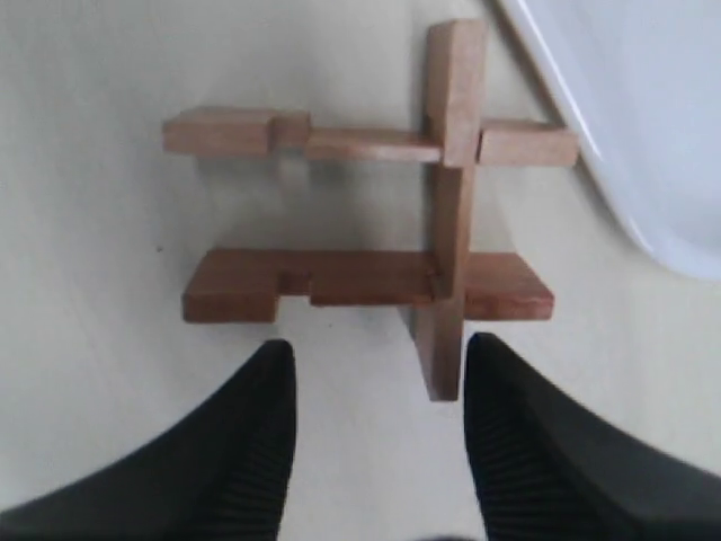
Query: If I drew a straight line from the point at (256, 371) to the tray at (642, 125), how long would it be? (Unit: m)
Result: ~0.098m
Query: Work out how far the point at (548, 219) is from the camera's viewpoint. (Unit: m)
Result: ~0.135m
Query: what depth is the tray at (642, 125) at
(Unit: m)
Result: ~0.124m
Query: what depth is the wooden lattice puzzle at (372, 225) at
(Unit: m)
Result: ~0.132m
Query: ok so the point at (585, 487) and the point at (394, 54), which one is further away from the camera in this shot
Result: the point at (394, 54)
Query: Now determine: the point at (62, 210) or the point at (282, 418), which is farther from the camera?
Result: the point at (62, 210)
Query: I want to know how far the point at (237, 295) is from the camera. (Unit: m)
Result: ~0.110m
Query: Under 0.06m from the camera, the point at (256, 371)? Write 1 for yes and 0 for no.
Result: 0
